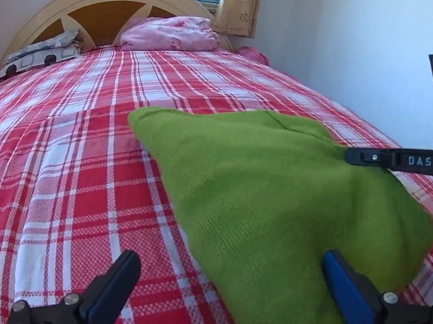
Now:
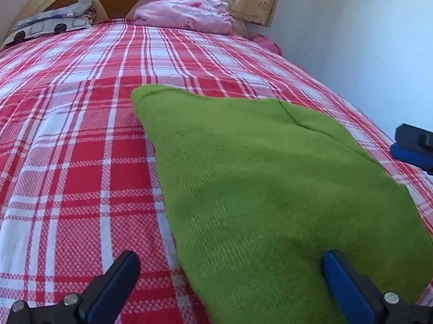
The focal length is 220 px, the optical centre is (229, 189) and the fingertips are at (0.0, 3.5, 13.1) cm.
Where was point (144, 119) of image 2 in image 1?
[143, 140]
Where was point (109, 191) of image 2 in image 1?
[115, 211]
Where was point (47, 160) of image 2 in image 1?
[55, 188]
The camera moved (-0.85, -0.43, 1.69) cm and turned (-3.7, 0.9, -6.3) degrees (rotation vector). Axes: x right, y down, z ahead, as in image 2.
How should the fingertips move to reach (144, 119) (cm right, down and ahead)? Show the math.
In image 1: (143, 140)
Lens distortion: too large to triangulate
Depth by eye: about 18.2 cm
Right of the camera: about -7.7 cm
Down from the camera: about -6.3 cm
Offset = (right, down, depth) - fingertips = (-7.7, -6.3, 18.2) - (0.0, 3.5, 13.1) = (-7.7, -9.8, 5.1) cm
If I closed now, would that point be between the fingertips? no
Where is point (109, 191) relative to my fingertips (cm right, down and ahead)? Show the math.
In image 1: (115, 211)
Lens distortion: too large to triangulate
Depth by eye: about 14.9 cm
Right of the camera: about -9.1 cm
Down from the camera: about 0.2 cm
Offset = (right, down, depth) - fingertips = (-9.1, 0.2, 14.9) - (0.0, 3.5, 13.1) = (-9.1, -3.3, 1.8) cm
If I closed now, would that point be between the fingertips? no
